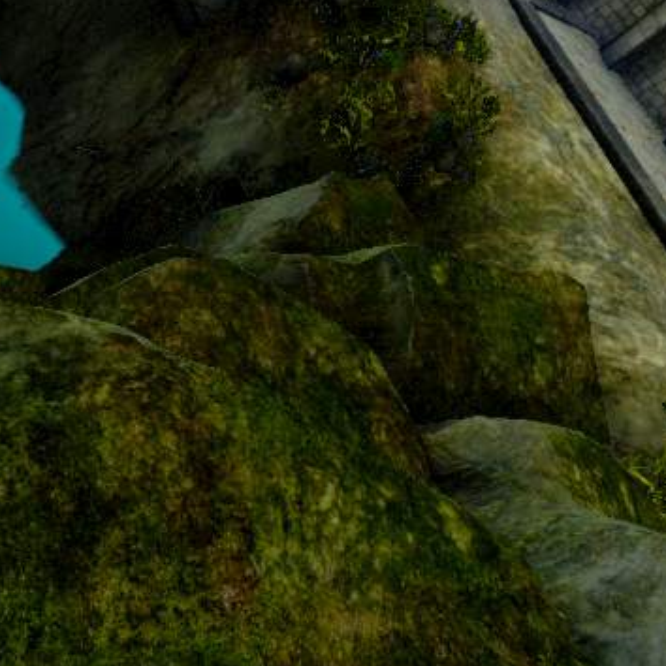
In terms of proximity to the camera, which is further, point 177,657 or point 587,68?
point 587,68

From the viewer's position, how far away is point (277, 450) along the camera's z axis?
3274 mm

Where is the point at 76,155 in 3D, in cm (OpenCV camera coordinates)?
(-614, -424, 1320)

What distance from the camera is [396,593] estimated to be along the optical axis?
10.9 ft

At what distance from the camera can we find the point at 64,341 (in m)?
3.22

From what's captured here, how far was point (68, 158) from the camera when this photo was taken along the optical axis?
13235mm

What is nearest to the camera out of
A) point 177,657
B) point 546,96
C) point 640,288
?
point 177,657

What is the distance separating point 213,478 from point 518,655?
181 cm

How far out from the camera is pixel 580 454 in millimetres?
5651

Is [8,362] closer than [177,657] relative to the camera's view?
No

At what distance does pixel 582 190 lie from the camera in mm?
12215

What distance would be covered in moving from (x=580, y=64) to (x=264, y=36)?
862 cm

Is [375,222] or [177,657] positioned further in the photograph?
[375,222]

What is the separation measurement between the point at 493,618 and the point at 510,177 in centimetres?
971

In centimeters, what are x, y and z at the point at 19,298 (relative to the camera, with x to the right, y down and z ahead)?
(-437, -48, 780)

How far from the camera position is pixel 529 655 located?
3470 millimetres

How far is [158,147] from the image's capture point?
1251cm

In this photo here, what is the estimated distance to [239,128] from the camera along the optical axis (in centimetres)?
1207

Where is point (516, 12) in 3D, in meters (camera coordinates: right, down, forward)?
(4.65, -8.36, 15.58)

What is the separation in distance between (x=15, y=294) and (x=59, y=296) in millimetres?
2353

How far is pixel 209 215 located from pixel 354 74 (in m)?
4.09

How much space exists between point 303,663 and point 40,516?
136 cm

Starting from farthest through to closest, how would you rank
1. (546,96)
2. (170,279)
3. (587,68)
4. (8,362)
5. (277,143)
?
(587,68), (546,96), (277,143), (170,279), (8,362)
